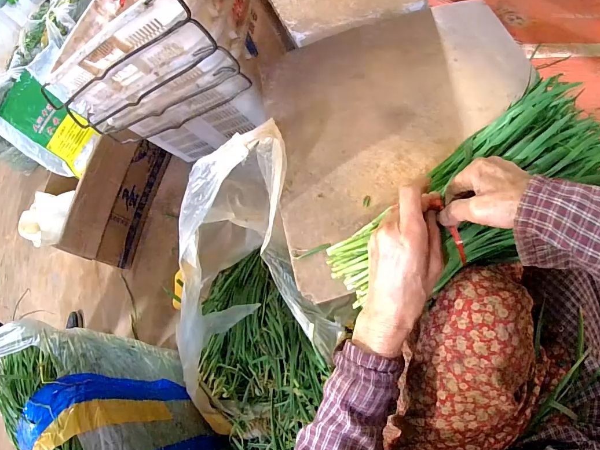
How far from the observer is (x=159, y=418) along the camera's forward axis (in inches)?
23.38

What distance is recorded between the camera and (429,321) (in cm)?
33.5

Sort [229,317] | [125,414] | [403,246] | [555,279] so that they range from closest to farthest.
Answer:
[403,246]
[555,279]
[125,414]
[229,317]

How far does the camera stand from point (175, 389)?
698 millimetres

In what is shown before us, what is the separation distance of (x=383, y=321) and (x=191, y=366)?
0.538 meters

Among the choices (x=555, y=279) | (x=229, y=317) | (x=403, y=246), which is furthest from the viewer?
(x=229, y=317)

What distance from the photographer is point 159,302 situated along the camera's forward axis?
1078 millimetres

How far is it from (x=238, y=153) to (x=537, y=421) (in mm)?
474

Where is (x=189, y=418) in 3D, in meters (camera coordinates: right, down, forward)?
(-0.264, 0.414, 0.681)

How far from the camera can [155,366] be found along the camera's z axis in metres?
0.725

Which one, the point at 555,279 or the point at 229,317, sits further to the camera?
the point at 229,317

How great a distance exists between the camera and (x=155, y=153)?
1184mm

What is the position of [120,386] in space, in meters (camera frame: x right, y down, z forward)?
(-0.358, 0.290, 0.567)

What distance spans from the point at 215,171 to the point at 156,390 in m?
0.507

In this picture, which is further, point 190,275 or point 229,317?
point 229,317

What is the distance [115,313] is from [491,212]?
4.096 ft

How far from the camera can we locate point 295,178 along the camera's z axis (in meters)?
0.507

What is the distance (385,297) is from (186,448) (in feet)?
1.890

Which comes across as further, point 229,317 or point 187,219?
point 229,317

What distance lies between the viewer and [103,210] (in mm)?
1026

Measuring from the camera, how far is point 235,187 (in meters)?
0.594

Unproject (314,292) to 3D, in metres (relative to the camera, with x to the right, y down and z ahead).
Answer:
(0.018, 0.085, 0.447)

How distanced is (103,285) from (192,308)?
81.6 centimetres
